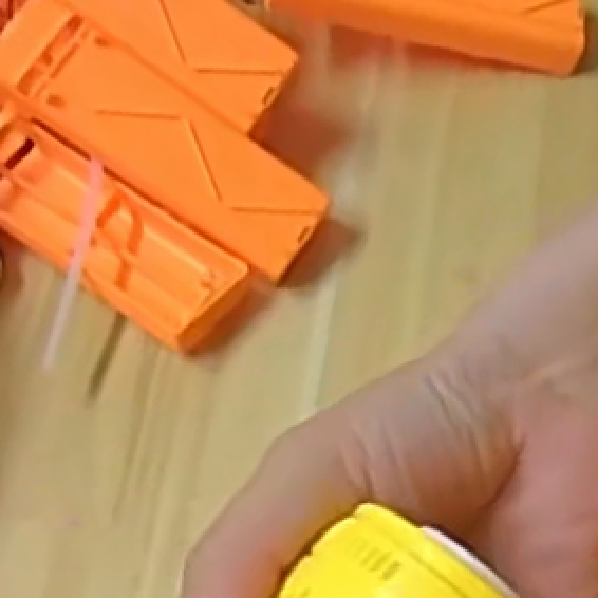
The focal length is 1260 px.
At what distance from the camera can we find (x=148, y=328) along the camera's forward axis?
0.396 m

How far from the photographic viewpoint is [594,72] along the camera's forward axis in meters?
0.448

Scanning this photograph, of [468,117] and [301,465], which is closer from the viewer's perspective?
[301,465]

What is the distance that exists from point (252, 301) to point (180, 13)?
9.1cm

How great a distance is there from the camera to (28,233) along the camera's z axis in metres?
0.416

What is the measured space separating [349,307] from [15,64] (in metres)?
0.125

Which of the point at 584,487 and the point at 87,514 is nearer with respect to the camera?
the point at 584,487

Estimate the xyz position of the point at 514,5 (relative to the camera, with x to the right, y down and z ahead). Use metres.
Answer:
(0.074, -0.101, 0.439)

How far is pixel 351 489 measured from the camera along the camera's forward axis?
25.4 cm

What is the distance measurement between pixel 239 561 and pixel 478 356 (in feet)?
0.260

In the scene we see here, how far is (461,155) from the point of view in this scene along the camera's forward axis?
436 mm

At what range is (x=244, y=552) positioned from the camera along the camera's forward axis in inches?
9.55

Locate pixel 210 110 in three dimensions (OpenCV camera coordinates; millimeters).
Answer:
(-27, -58, 402)

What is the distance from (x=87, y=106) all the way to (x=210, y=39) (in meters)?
0.044

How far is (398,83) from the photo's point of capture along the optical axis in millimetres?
450

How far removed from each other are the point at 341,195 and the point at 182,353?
7.7cm

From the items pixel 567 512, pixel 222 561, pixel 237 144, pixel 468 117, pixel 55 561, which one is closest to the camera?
pixel 222 561

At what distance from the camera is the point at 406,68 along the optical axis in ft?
1.489

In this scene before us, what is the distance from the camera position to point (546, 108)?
44.4 centimetres

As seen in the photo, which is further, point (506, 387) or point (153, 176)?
point (153, 176)

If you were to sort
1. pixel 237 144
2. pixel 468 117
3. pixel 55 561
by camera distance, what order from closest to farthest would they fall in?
pixel 55 561 < pixel 237 144 < pixel 468 117

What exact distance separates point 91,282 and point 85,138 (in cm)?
4.4

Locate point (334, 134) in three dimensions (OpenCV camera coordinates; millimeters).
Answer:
(13, -56, 437)
